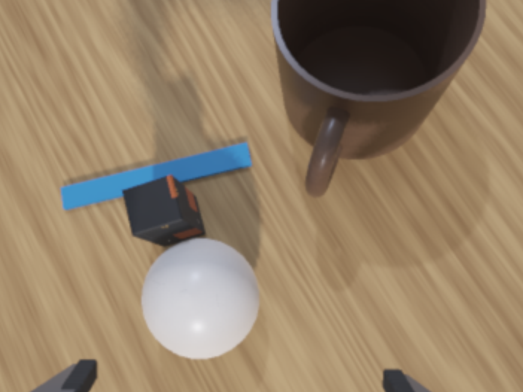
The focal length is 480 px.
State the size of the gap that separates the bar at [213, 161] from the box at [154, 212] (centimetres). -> 1 centimeter
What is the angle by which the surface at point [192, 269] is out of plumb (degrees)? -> 64 degrees
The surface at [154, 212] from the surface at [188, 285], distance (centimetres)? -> 4 centimeters
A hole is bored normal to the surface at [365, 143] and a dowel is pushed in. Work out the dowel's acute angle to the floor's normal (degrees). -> 89 degrees
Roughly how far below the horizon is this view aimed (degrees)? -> 77 degrees
